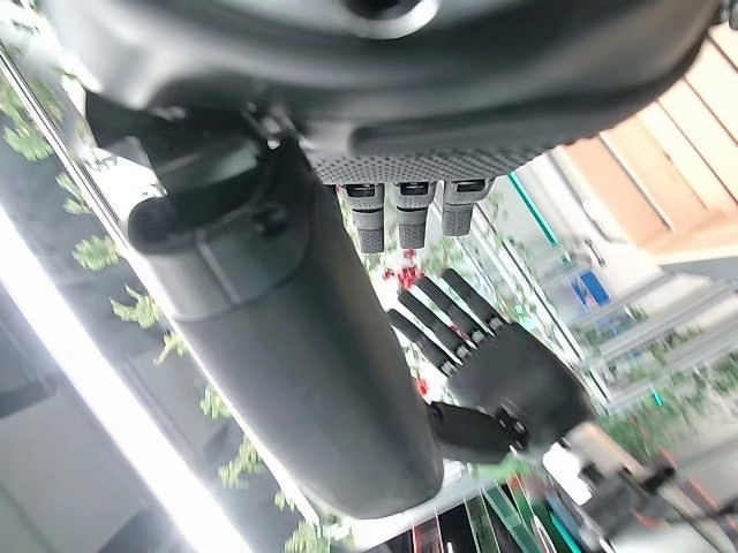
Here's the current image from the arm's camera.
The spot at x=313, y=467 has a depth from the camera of 86 mm.
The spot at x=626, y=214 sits 590 mm from the camera.
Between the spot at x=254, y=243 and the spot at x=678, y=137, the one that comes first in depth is the spot at x=254, y=243.
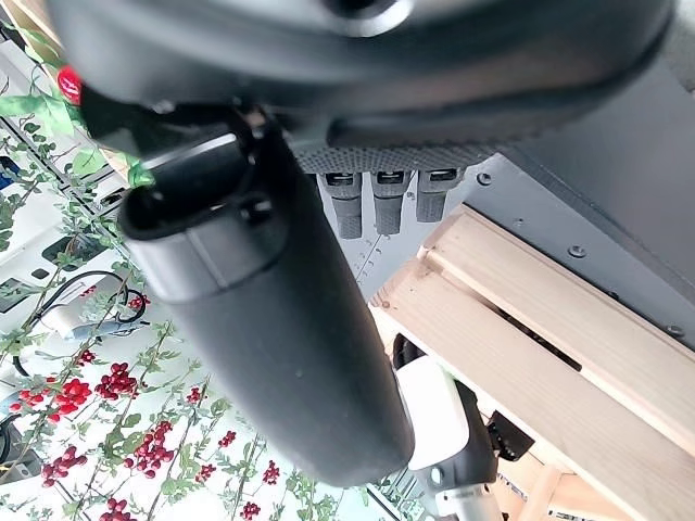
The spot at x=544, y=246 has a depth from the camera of 294 mm.
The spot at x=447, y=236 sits 306 mm from the camera.
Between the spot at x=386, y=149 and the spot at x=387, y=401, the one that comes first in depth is the spot at x=386, y=149.
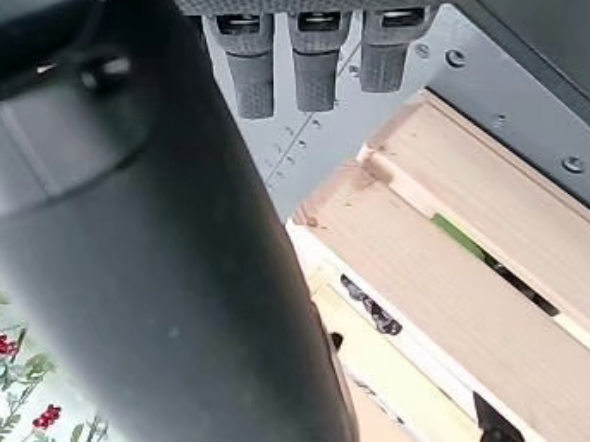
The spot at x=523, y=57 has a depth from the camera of 340 mm.
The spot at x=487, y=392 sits 312 mm from the camera.
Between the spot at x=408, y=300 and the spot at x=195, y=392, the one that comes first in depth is the spot at x=195, y=392.
